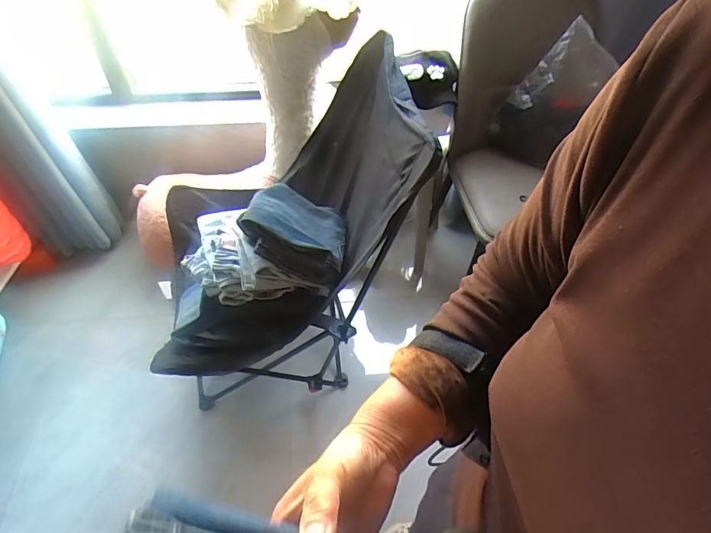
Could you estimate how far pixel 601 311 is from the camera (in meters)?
0.213

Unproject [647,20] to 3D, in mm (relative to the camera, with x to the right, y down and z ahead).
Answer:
(792, -667, 1165)

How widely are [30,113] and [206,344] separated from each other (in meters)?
0.885

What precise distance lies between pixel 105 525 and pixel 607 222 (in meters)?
1.627

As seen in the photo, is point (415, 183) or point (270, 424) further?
point (270, 424)

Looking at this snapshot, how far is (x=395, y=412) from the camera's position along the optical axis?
33.3cm

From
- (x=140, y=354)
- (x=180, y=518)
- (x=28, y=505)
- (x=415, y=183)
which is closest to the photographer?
(x=180, y=518)

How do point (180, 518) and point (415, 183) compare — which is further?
point (415, 183)

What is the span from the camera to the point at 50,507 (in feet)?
3.988

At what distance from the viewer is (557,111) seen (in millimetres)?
1181

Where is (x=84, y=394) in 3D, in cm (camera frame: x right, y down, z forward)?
(-84.1, 39.7, 133.6)

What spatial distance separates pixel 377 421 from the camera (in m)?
0.330

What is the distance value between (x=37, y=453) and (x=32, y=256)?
0.640 meters

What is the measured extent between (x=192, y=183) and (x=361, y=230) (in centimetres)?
72.9

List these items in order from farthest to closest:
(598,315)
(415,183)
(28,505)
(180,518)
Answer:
(28,505)
(415,183)
(180,518)
(598,315)

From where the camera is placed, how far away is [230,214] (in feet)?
3.457

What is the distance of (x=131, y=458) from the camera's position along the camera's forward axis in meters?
1.390

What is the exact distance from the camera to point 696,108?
7.27 inches

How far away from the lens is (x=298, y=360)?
1.268 metres

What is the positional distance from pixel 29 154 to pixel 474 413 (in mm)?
1507

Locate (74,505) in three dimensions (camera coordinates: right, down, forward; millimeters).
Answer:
(-821, 698, 1258)

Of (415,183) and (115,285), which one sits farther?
(115,285)

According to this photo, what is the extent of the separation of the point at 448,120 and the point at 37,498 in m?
1.539
